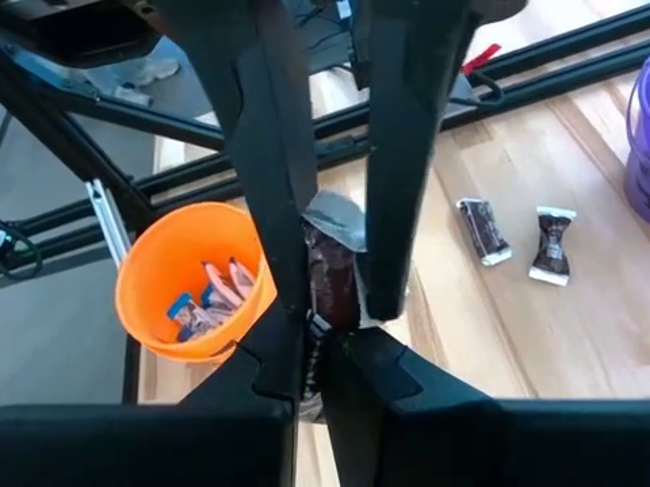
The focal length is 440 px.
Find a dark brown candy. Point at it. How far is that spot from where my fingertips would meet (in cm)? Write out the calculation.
Where the fingertips would meet: at (317, 315), depth ≈ 10.9 cm
Dark brown candy: at (492, 249), depth ≈ 42.0 cm
Forward = object depth - fingertip depth = 42.0 - 10.9 = 31.1 cm
Right of the fingertips ≈ 19.7 cm
Down from the fingertips ≈ -1.0 cm
Straight-line distance = √(forward² + right² + down²) = √(31.1² + 19.7² + (-1.0)²) = 36.8 cm
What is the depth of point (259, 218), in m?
0.09
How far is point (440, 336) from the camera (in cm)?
40.2
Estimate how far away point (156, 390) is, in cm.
47.0
